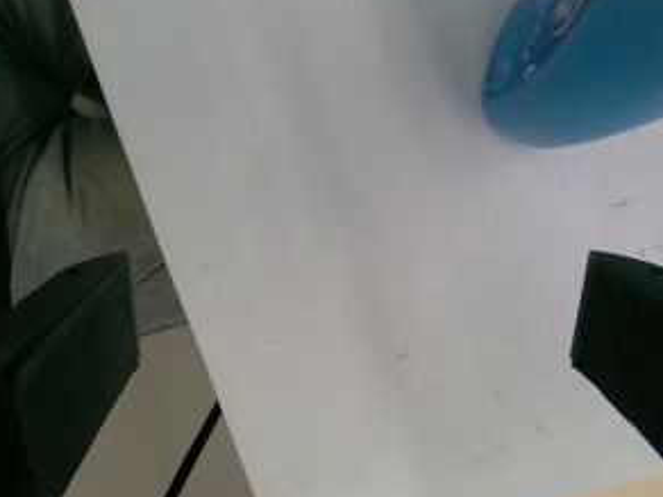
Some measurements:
What's the depth of the spot at (x=87, y=7) in this frame? I need it in mm.
about 232 millimetres
Point to the bottle, then give the depth in mm.
(x=609, y=51), 141 millimetres
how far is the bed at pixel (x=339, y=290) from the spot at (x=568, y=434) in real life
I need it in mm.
not in view
